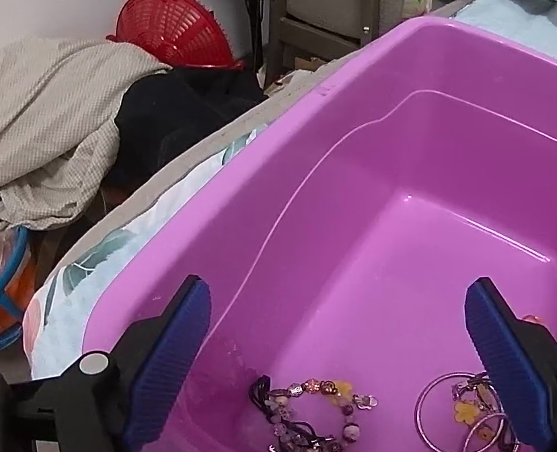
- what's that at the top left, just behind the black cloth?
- it's a red plastic basket with holes in it.
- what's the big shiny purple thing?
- a plastic basin
- Estimate, in the real 3D scene, the distance from the purple basin located at x=473, y=47 to the surface at x=87, y=50. Reply in plain English.
- Estimated: 791 millimeters.
- Is the surface at x=130, y=118 nearer than 1000 millimeters to the camera or not?
- Yes
- I'd like the distance from the camera to the purple basin located at x=473, y=47. Reply in plain English.
- The camera is 290 millimeters from the purple basin located at x=473, y=47.
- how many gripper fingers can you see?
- two
